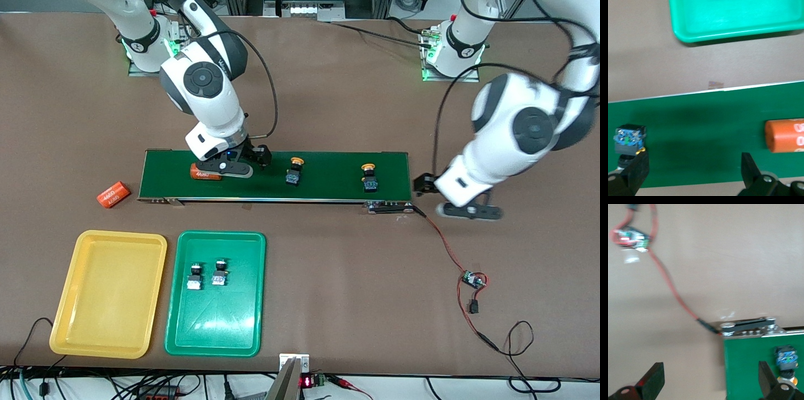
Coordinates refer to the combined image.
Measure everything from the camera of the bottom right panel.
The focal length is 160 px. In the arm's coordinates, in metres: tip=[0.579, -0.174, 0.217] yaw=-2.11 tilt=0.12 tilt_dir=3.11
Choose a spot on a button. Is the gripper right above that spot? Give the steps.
Button: at (786, 360)
Spot straight below the gripper: (712, 313)
Error right in the image: about 0.148 m
Error up in the image: about -0.084 m
Image right, in the arm's axes = (cos(yaw), sin(yaw)) = (cos(-2.11), sin(-2.11)) = (-0.513, -0.858)
Image up, in the arm's axes = (-sin(yaw), cos(yaw)) = (0.858, -0.513)
Move = error right * image right + error up * image up = 0.148 * (-0.513, -0.858) + (-0.084) * (0.858, -0.513) = (-0.148, -0.084) m
Target = tip + move = (0.579, -0.174) + (-0.148, -0.084) = (0.431, -0.258) m
Distance to move = sqrt((-0.148)^2 + (-0.084)^2) = 0.170 m
Lined up (within 0.02 m)? 0.170 >= 0.02, so no
